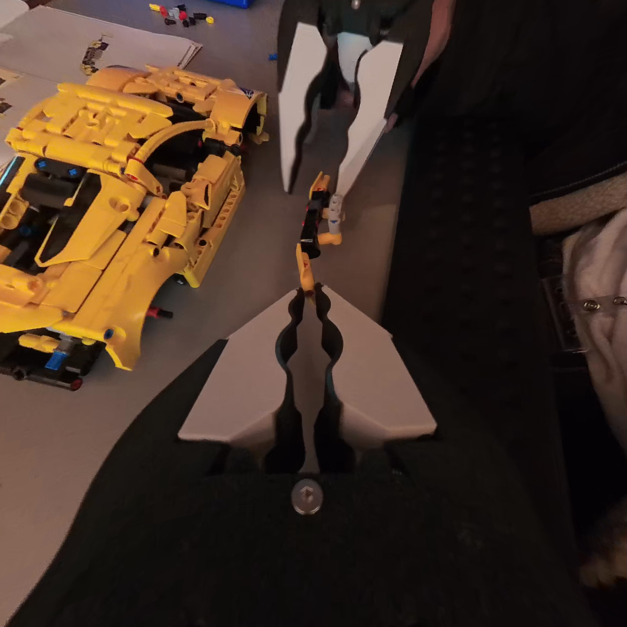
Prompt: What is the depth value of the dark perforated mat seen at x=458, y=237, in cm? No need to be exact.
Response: 20

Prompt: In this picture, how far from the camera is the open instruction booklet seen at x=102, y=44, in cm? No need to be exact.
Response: 29

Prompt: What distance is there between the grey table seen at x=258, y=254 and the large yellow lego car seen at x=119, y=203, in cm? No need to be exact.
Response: 9

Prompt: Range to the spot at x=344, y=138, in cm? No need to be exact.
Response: 27

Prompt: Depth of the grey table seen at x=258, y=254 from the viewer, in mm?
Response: 200

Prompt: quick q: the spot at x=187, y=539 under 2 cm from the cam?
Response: Nope

